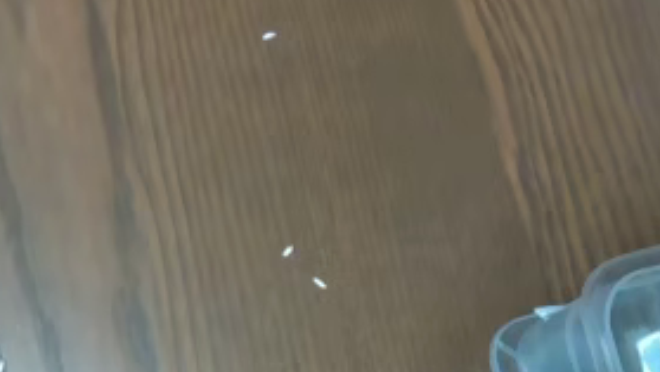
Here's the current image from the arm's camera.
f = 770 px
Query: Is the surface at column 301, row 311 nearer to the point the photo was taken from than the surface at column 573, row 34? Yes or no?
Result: Yes.
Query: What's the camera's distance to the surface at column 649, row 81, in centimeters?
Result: Roughly 41.7 centimetres.
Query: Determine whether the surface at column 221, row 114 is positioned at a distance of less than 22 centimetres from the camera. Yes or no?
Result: No.
